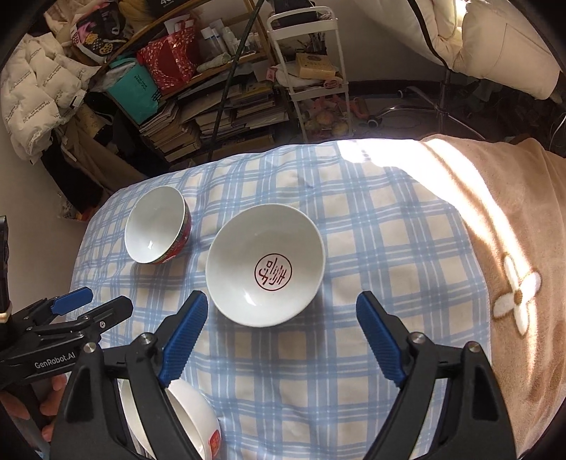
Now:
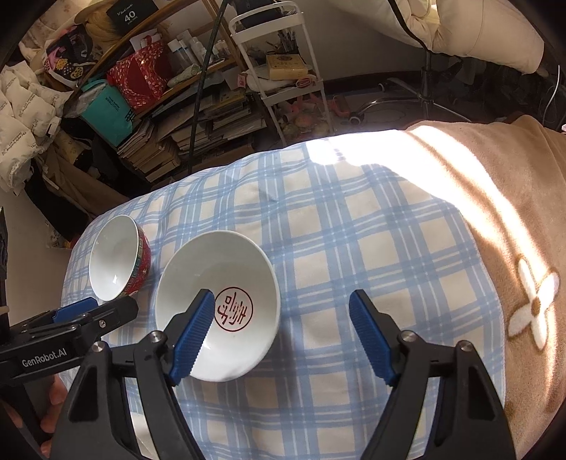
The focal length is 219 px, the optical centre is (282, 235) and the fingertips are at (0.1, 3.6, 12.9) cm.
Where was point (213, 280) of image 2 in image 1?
[258, 246]
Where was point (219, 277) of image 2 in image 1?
[264, 244]
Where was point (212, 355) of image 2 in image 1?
[253, 310]
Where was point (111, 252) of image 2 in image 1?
[148, 219]
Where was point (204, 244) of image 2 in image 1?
[256, 214]
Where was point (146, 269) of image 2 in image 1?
[187, 236]
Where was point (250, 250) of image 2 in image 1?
[300, 221]
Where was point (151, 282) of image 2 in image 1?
[188, 249]
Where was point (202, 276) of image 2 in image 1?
[248, 243]
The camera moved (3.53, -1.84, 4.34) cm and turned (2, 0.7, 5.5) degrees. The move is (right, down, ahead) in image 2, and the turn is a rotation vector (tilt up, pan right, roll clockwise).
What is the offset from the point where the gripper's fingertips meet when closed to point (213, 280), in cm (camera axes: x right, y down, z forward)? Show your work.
In image 1: (258, 246)
Lens distortion: too large to triangulate
Estimated depth ≈ 18.8 cm
Right of the camera ≈ -6.2 cm
Down from the camera ≈ 4.0 cm
From the fingertips = (right, down, depth) - fingertips = (-6.2, 4.0, 18.8) - (0.1, 3.6, 12.9) = (-6.3, 0.4, 5.9) cm
Between the fingers? no
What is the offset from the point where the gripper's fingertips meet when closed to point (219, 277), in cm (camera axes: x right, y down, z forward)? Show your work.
In image 1: (264, 244)
Lens distortion: small
Corrected for the turn = (264, 244) rotated by (-2, -0.7, -5.5) degrees = (263, 253)
Shift in x = 263 - 219 = 44 px
Pixels from centre = 263 - 282 = -19 px
Depth = (focal length * move right - pixels from centre * move ahead) / shift = (219 * 3.53 - (-19) * 4.34) / 44 = (773.07 - (-82.46)) / 44 = 855.53 / 44 = 19.4 cm
Right of the camera ≈ -5.8 cm
Down from the camera ≈ 3.9 cm
From the fingertips = (right, down, depth) - fingertips = (-5.8, 3.9, 19.4) - (0.1, 3.6, 12.9) = (-5.9, 0.3, 6.5) cm
Between the fingers? no
